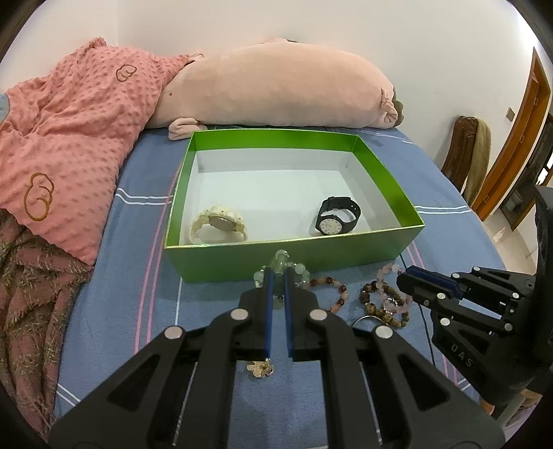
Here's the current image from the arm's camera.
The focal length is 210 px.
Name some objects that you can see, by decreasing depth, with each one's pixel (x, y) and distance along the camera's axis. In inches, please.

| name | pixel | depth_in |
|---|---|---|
| pink pillow | [280, 82] | 14.9 |
| green box | [274, 178] | 13.3 |
| black wristwatch | [327, 225] | 10.2 |
| cream wristwatch | [223, 218] | 9.0 |
| brown bead bracelet | [393, 295] | 8.7 |
| brown bead bracelet | [344, 295] | 8.6 |

